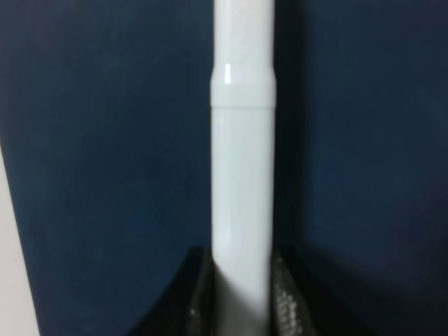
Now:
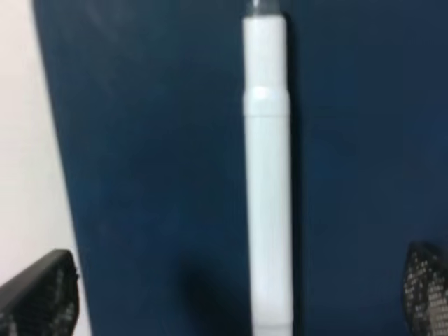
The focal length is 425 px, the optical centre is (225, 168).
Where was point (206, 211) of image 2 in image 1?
[181, 214]
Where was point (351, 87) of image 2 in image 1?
[360, 67]
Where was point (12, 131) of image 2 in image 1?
out of view
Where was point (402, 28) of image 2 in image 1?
out of view
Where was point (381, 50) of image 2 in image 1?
[399, 20]
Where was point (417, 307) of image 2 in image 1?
out of view
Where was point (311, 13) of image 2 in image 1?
out of view
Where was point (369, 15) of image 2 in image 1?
out of view
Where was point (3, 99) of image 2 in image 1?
out of view
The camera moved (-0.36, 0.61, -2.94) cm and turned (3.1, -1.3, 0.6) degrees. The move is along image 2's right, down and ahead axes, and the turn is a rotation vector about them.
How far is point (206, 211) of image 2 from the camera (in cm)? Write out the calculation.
In image 1: (181, 214)
Lens distortion: small
Corrected for the turn = (181, 214) rotated by (-3.1, 1.3, -0.6) degrees = (191, 238)
Parallax in y = 238 − 211 = 27 px
Pixels from centre = 238 − 168 = 70 px
Depth = (focal length × move down − pixels from centre × move ahead) ÷ parallax = (425 × 0.61 − 70 × (-2.94)) ÷ 27 = (259.25 − (-205.8)) ÷ 27 = 465.05 ÷ 27 = 17.2 cm
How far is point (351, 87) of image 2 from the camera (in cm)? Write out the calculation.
In image 1: (360, 67)
Lens distortion: small
Corrected for the turn = (360, 67) rotated by (-3.1, 1.3, -0.6) degrees = (368, 89)
Parallax in x = 368 − 351 = 17 px
Pixels from centre = 368 − 225 = 143 px
Depth = (focal length × move right − pixels from centre × move ahead) ÷ parallax = (425 × (-0.36) − 143 × (-2.94)) ÷ 17 = (-153 − (-420.42)) ÷ 17 = 267.42 ÷ 17 = 15.7 cm
